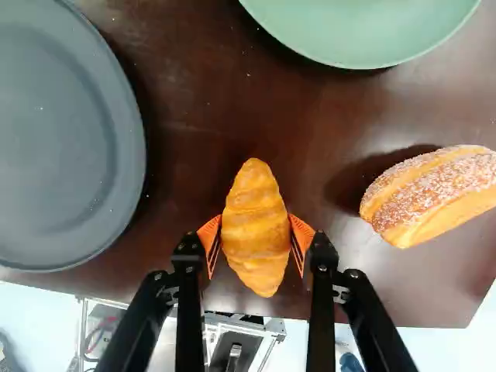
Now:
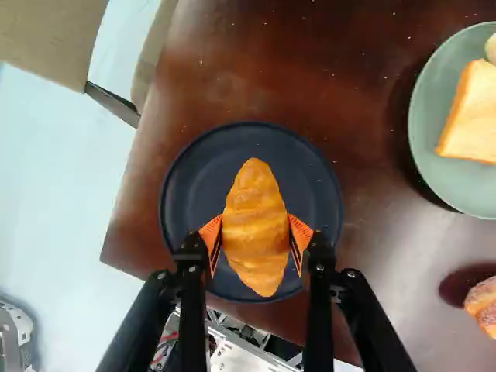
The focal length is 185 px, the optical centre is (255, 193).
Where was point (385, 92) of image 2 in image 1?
out of view
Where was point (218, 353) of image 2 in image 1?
hidden
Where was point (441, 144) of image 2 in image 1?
out of view
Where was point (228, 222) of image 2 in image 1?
moved
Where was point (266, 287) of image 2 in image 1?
moved
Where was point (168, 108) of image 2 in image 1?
out of view
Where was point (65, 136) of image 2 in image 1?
out of view
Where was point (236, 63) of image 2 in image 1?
out of view
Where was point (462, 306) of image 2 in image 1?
[360, 214]
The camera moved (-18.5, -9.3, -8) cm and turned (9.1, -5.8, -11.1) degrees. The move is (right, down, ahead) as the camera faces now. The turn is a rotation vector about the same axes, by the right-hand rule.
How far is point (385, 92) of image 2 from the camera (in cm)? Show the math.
Same point in image 1: out of view, so can't triangulate
Depth ≈ 24.4 cm
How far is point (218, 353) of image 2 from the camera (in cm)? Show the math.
Same point in image 1: hidden, so can't triangulate
Depth ≈ 50.6 cm
